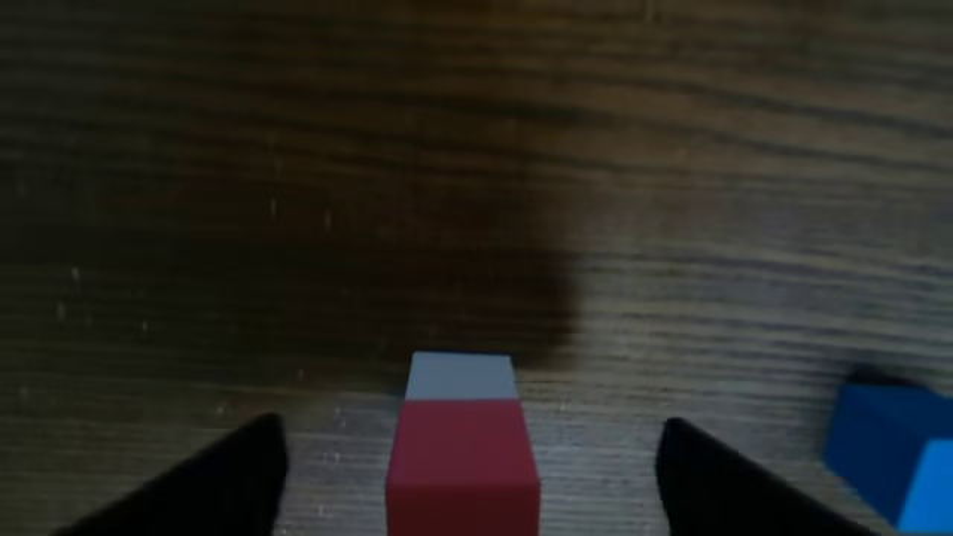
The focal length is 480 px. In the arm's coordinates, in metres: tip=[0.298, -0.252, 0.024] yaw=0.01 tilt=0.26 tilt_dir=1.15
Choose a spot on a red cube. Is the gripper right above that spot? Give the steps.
Red cube: pixel (463, 469)
Going straight down, the gripper lands at: (467, 447)
Offset right in the image ≈ -0.001 m
Offset up in the image ≈ 0.006 m (as if seen from straight overhead; perspective puts the point's pixel below the landing spot)
Image right, in the arm's axes = (cos(yaw), sin(yaw)) = (cos(0.01), sin(0.01)) = (1.000, 0.010)
Image up, in the arm's axes = (-sin(yaw), cos(yaw)) = (-0.010, 1.000)
Move = offset right · image right + offset up · image up = -0.001 · (1.000, 0.010) + 0.006 · (-0.010, 1.000) = (-0.001, 0.006) m
Goal = tip + move = (0.298, -0.252) + (-0.001, 0.006) = (0.297, -0.246) m
Length of the move = √((-0.001)² + 0.006²) = 0.006 m
Lined up (within 0.02 m)? 0.006 < 0.02, so yes
